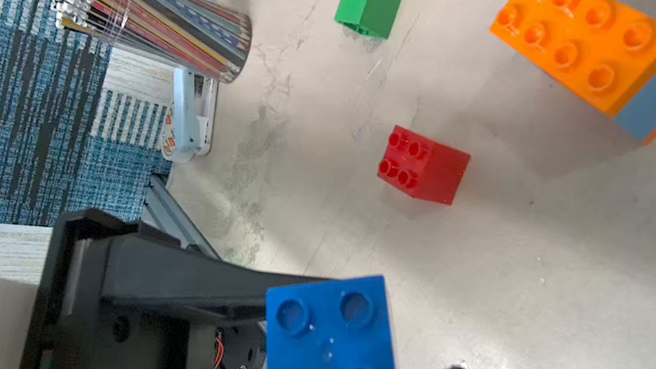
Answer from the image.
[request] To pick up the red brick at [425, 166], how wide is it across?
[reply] about 3.2cm
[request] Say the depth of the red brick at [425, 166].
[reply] about 23.2cm
